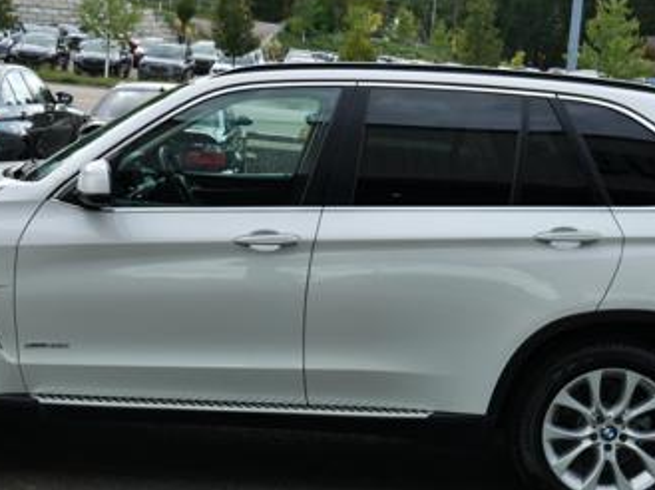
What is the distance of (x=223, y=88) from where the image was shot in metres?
4.40

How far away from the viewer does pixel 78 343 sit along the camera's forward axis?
4232mm

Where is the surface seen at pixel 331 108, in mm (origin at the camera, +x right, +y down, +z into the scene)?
(14, -562, 4381)

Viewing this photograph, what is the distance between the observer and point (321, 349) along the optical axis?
13.9ft

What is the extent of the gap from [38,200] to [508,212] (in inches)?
74.8

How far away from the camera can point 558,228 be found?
426 centimetres

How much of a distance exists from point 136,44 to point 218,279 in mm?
42029

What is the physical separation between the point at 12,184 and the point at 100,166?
52 cm

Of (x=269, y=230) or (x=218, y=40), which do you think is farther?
(x=218, y=40)

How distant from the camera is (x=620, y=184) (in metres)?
4.39

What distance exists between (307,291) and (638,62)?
31.3m

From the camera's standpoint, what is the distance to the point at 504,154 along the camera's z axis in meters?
4.38

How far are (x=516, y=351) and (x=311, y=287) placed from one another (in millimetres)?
851

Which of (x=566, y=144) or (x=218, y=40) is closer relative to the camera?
(x=566, y=144)

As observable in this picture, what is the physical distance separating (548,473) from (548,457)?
7cm

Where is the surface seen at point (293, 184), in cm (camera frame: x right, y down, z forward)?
(-14, -25, 431)

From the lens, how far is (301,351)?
423 cm

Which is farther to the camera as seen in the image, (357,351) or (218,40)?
(218,40)

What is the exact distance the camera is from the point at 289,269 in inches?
165

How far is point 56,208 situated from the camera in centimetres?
425

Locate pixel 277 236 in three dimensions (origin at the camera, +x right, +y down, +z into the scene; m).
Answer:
(-0.20, -0.04, 4.19)
